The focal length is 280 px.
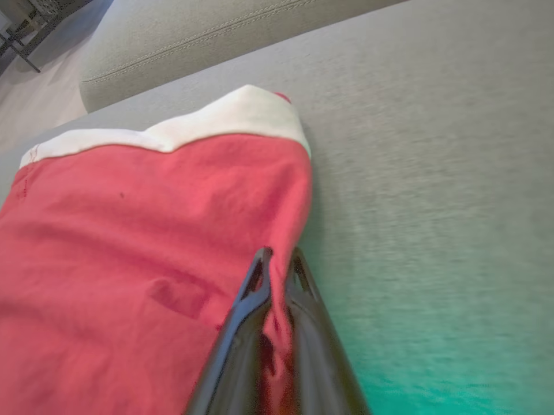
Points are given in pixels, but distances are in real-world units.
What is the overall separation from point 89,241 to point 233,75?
13.7cm

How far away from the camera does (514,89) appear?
0.116m

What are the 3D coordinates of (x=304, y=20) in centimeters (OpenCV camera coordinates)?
(3.3, -22.3, 35.6)

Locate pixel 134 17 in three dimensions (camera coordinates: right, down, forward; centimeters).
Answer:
(-20.5, -27.4, 42.1)

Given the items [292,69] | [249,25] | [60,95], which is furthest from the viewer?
[60,95]

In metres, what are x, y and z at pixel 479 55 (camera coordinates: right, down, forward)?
(0.092, -0.069, 0.132)

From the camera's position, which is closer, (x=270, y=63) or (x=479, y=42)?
(x=479, y=42)

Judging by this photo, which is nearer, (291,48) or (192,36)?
(291,48)

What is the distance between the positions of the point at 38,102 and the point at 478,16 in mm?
1848

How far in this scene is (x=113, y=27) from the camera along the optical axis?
441 millimetres

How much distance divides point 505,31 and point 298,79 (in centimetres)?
10.2

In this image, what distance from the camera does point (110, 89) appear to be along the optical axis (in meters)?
0.431

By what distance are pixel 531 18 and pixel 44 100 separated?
72.27 inches

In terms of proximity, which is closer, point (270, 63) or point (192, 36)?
point (270, 63)

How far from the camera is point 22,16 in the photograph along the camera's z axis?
2.165m

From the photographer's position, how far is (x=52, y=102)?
1341 mm

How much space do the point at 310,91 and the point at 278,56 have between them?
0.163 feet

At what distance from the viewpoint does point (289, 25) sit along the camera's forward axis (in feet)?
1.181

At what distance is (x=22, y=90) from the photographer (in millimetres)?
1589

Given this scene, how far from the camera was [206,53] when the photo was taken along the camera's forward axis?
38.8 cm

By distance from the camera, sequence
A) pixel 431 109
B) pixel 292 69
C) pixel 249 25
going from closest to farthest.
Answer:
pixel 431 109
pixel 292 69
pixel 249 25

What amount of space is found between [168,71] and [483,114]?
40.1cm

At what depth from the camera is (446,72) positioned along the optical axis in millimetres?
132
